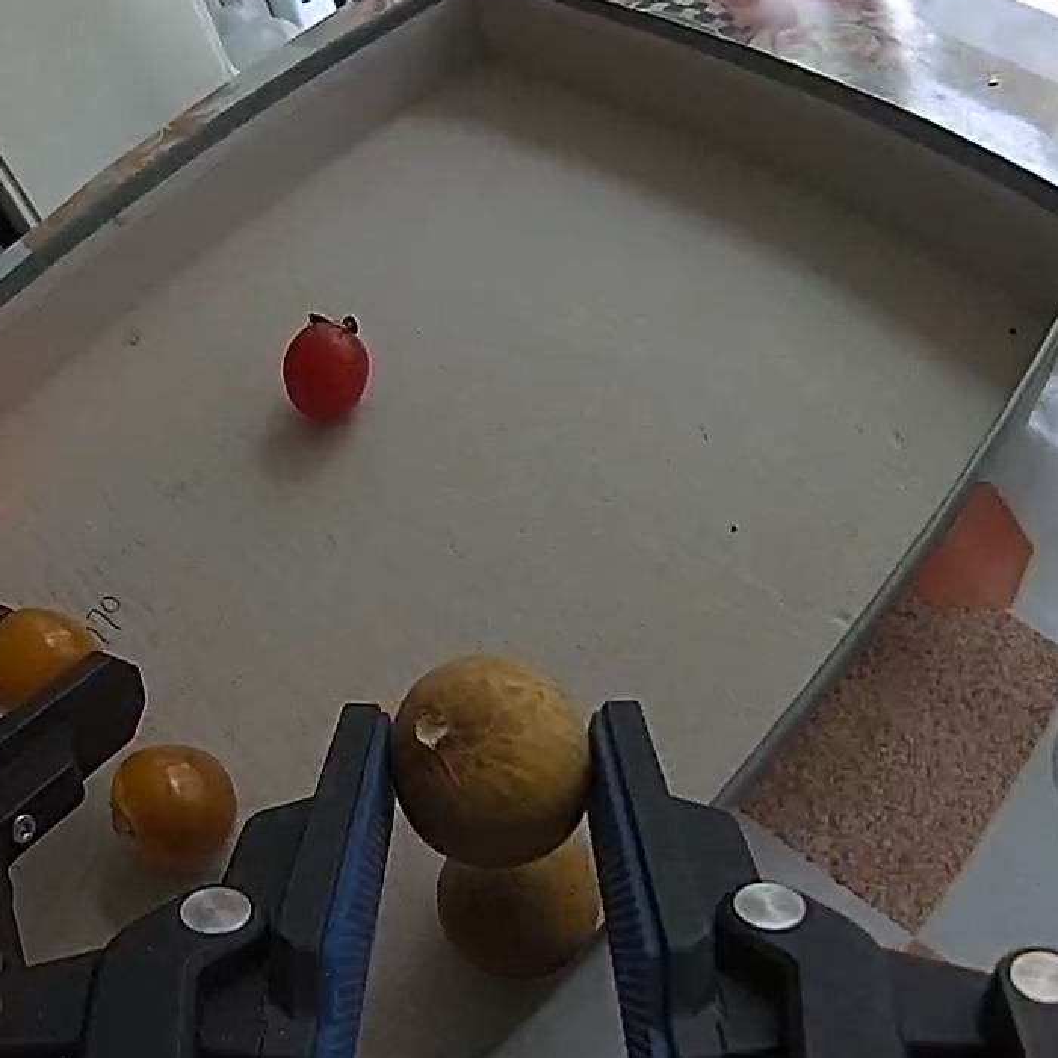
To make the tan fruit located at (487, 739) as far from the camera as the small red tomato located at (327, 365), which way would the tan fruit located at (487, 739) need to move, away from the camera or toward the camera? away from the camera
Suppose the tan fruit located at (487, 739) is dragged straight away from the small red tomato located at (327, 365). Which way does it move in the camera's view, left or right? right
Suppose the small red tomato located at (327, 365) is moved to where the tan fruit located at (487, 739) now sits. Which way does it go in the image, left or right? right
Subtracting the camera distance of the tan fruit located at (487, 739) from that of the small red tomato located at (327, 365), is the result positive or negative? positive
